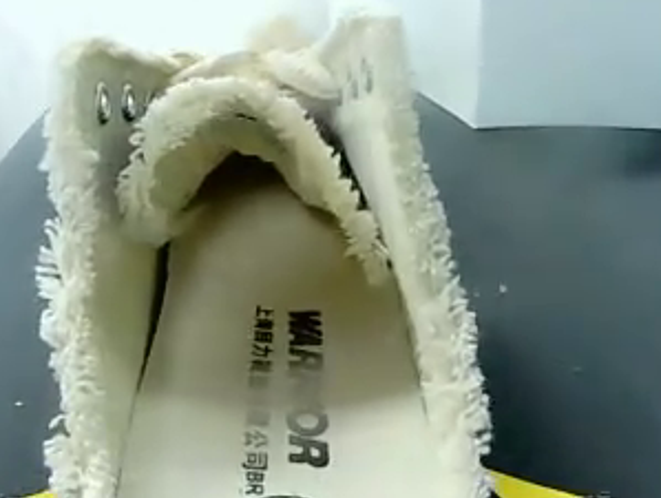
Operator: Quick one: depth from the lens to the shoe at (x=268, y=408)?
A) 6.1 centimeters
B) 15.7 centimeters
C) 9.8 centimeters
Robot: C) 9.8 centimeters
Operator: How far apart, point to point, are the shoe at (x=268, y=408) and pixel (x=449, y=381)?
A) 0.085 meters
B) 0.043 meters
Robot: B) 0.043 meters
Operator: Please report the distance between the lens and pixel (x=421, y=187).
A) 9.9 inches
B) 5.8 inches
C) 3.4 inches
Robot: C) 3.4 inches
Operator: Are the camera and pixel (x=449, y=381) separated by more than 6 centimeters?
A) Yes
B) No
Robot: A) Yes
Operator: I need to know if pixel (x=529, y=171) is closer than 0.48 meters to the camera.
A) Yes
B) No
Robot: A) Yes
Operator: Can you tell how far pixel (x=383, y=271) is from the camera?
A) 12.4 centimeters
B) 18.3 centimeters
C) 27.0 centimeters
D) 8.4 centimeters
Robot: A) 12.4 centimeters
